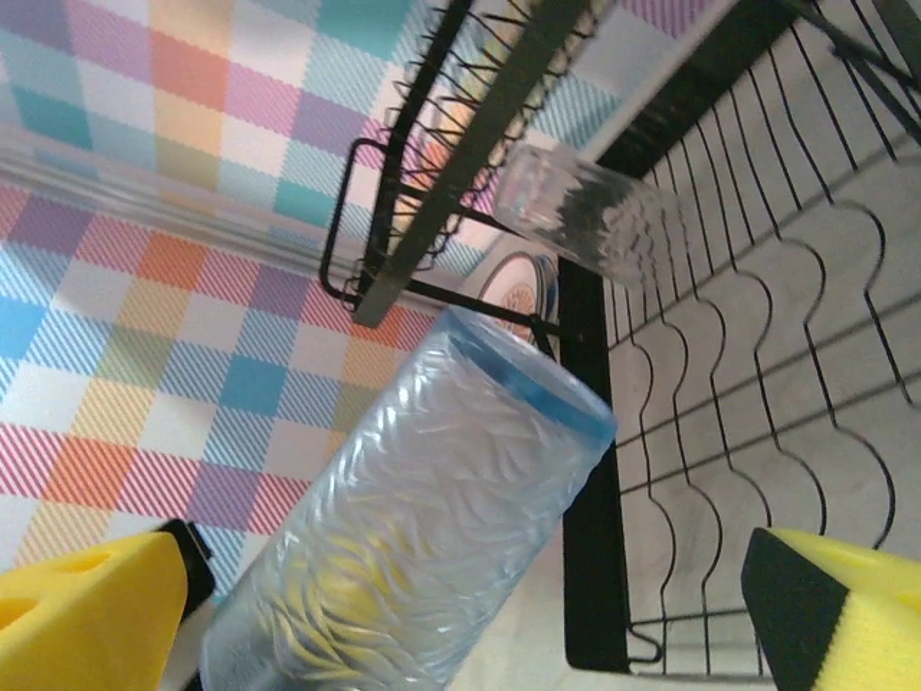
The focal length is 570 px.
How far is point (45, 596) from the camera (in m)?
0.069
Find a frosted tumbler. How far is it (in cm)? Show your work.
Location: (400, 553)
Edges: (317, 478), (495, 612)
Span in pixels = sqrt((495 - 317)^2 + (612 - 478)^2) = 223 px
True span: about 6.8 cm
Distance from the camera = focal length * true span / span in pixels = 570 * 6.8 / 223 = 17.4 cm
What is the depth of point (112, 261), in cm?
87.4
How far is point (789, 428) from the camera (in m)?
0.314
